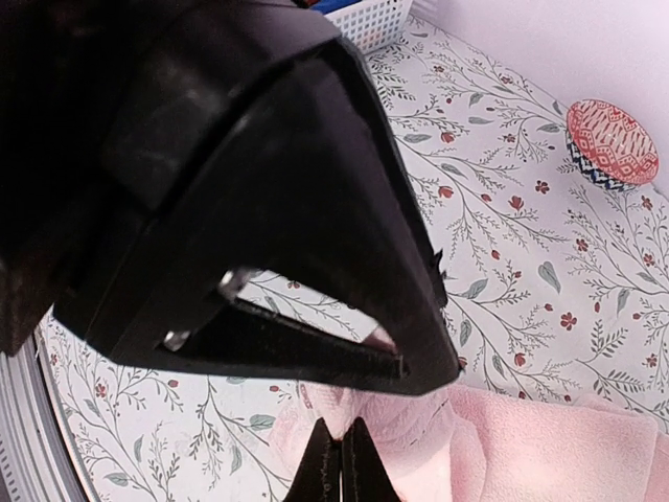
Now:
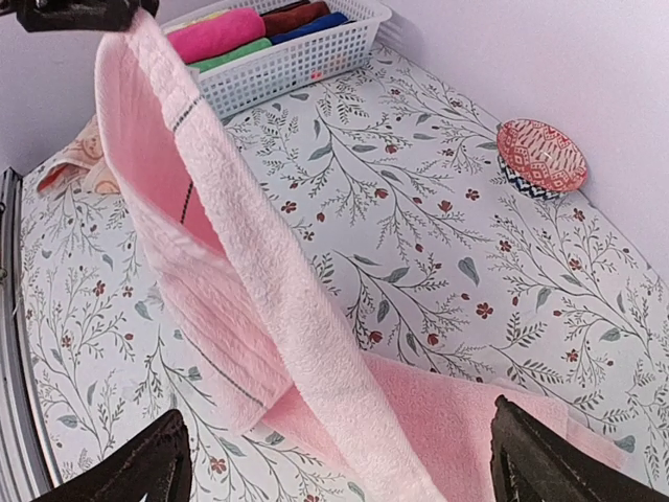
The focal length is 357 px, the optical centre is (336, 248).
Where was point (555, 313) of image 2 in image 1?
[634, 316]
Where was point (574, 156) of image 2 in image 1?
[642, 140]
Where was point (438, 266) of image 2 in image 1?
[518, 274]
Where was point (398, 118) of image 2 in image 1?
[448, 100]
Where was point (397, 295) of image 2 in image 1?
[479, 313]
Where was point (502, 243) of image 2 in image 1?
[578, 241]
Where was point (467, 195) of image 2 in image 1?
[537, 187]
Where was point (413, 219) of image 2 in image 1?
[485, 220]
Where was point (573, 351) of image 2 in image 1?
[652, 356]
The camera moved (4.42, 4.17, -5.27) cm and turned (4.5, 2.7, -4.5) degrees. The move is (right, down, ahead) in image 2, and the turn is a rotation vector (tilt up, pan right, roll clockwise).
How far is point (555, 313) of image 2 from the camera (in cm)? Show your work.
Same point in image 1: (634, 316)
Lens distortion: too large to triangulate
Depth ~ 31.5 cm
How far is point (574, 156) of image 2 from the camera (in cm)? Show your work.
Same point in image 1: (642, 140)
Lens distortion: too large to triangulate
Depth ~ 35.7 cm
